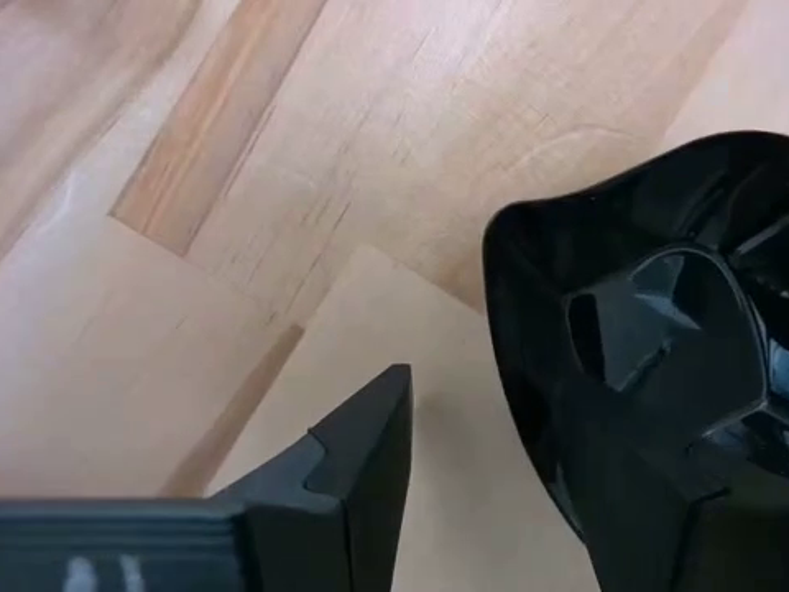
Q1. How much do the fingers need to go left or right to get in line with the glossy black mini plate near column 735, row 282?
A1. Right by 5.0 cm

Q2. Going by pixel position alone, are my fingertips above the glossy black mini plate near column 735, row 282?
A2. No

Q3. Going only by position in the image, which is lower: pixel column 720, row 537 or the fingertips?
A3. Pixel column 720, row 537

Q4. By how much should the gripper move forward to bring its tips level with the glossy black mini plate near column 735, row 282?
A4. Roughly 0.8 cm

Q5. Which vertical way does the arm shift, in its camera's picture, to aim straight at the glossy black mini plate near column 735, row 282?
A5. Up

